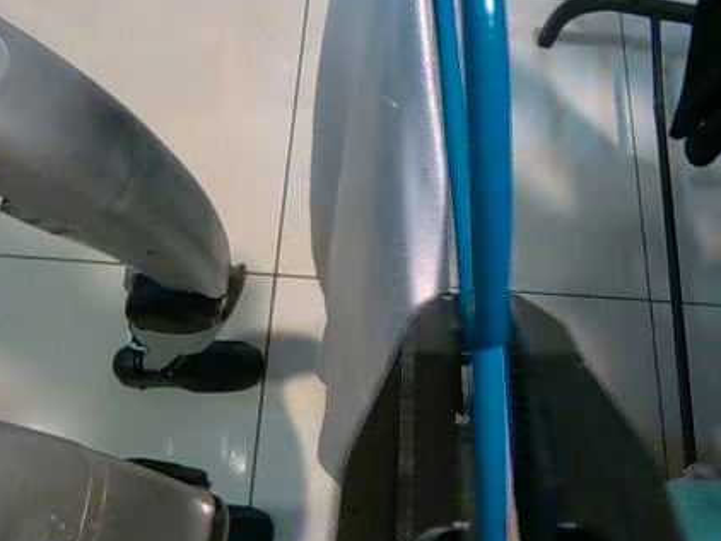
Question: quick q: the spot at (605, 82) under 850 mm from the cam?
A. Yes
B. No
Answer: B

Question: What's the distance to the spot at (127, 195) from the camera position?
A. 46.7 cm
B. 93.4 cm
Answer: A

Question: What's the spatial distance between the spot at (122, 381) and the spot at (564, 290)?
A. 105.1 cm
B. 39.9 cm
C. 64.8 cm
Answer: C

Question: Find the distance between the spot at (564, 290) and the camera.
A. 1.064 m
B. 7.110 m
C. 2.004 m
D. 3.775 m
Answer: A

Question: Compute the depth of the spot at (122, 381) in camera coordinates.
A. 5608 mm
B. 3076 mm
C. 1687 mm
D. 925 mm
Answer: D

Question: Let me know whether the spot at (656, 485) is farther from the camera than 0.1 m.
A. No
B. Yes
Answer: A

